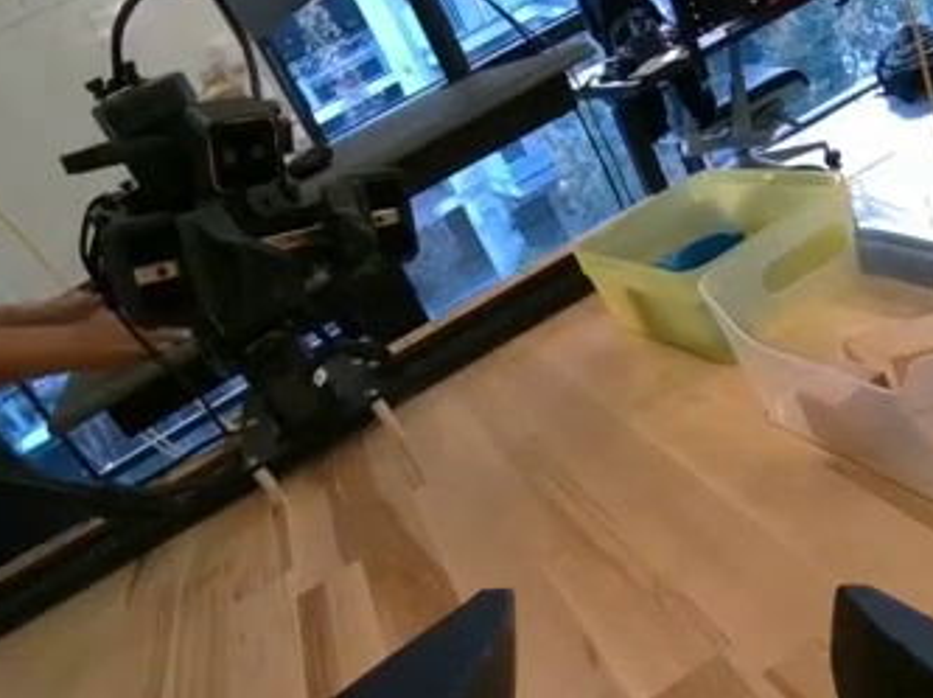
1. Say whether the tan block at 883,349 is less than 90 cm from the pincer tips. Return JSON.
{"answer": true}
